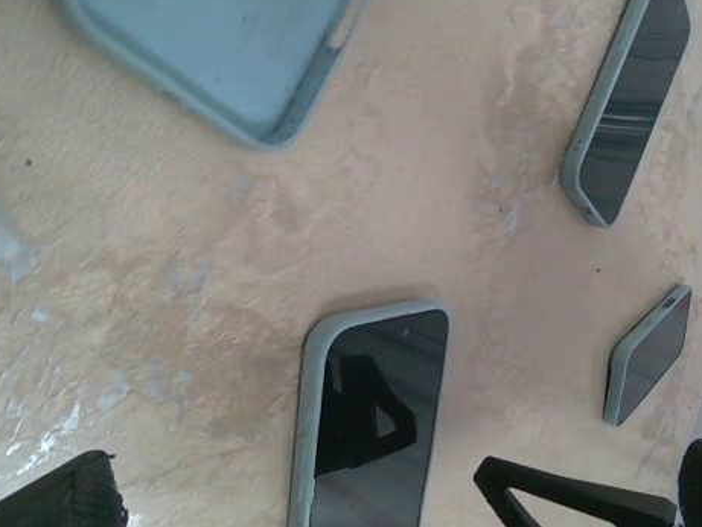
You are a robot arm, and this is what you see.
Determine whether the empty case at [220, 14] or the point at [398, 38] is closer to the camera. the empty case at [220, 14]
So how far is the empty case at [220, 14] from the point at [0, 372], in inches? 4.2 in
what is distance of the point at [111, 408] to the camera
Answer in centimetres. 16.9 cm
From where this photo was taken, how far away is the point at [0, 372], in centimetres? 14.8 cm
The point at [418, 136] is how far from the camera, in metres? 0.230 m
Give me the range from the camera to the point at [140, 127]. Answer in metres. 0.157 m
